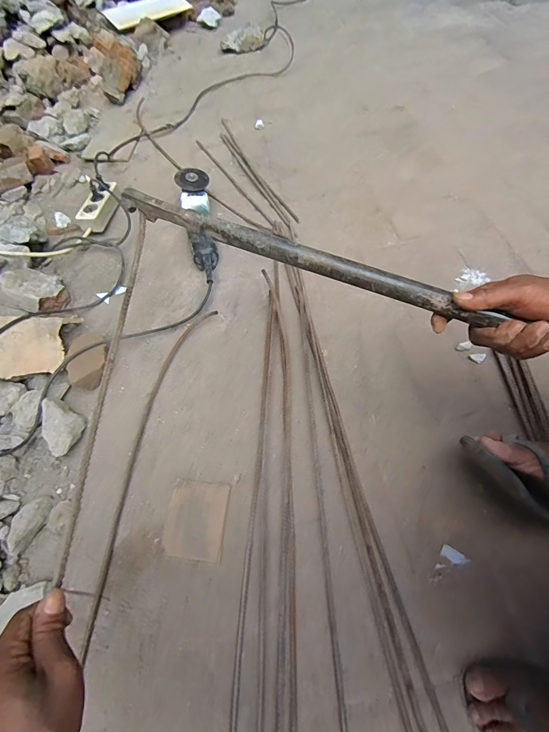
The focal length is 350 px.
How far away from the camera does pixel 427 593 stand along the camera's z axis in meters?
0.495

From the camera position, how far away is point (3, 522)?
561mm

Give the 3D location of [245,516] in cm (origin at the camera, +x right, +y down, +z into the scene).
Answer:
(-4.6, 23.9, 55.8)

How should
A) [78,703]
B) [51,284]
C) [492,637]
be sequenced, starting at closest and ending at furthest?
[78,703] → [492,637] → [51,284]

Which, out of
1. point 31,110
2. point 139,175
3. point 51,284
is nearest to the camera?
point 51,284

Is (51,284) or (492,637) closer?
(492,637)

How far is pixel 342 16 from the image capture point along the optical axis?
4.316 feet

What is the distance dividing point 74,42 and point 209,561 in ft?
5.603

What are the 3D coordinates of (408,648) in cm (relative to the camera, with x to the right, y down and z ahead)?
(17.6, 37.2, 46.3)

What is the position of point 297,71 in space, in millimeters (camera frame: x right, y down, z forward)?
(75, -965, 1150)

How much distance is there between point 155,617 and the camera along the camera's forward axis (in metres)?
0.509

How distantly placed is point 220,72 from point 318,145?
552 mm

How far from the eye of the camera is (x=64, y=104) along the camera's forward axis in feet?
3.710

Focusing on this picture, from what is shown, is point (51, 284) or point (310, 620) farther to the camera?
point (51, 284)

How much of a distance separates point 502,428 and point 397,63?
3.980 feet

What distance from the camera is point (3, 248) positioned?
0.783m

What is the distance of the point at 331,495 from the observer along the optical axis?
55.7 centimetres

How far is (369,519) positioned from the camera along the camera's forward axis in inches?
21.29

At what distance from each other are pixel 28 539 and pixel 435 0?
2.088 metres

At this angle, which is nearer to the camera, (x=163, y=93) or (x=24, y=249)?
(x=24, y=249)

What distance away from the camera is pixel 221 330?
2.407 feet

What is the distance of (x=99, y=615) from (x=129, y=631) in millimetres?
51

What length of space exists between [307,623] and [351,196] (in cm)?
90.7
